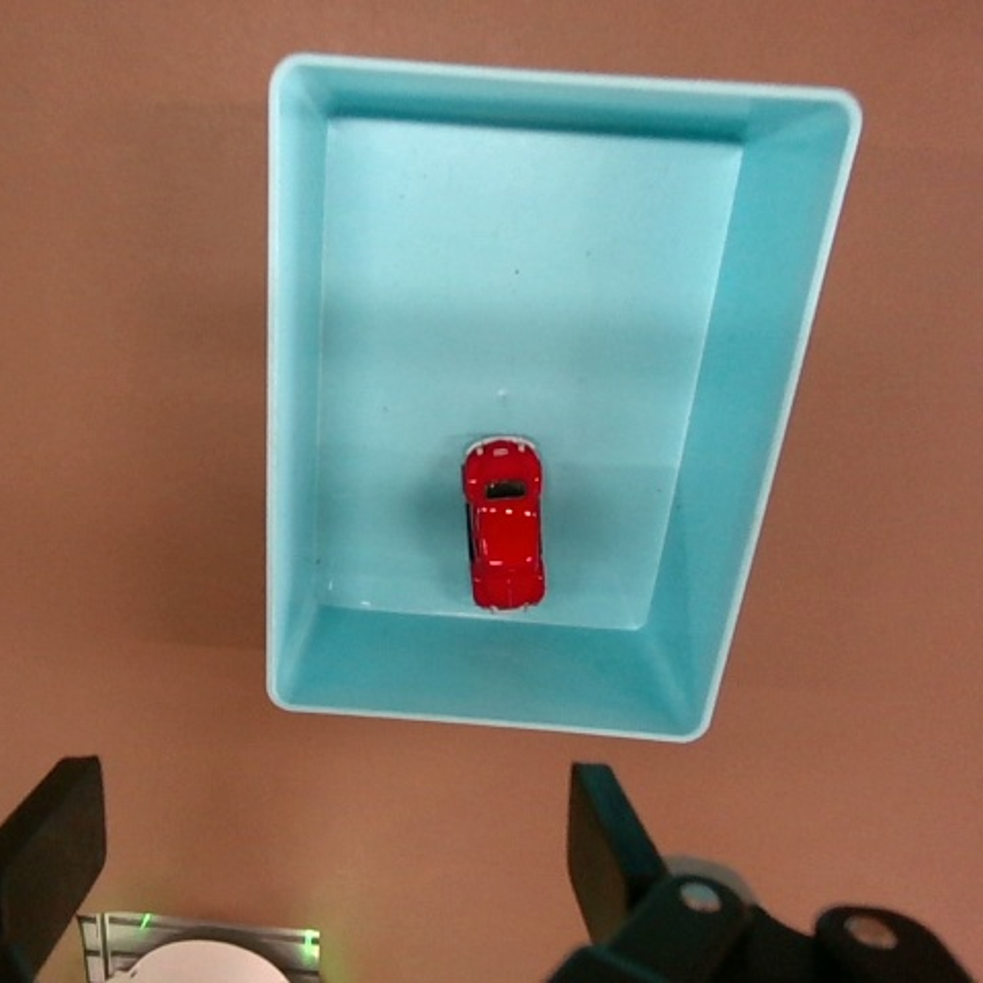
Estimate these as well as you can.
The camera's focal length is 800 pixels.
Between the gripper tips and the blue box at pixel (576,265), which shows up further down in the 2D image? the gripper tips
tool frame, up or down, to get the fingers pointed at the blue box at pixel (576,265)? up
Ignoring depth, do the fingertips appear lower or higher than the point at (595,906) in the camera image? higher
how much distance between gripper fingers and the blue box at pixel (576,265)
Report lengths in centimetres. about 35.1 cm
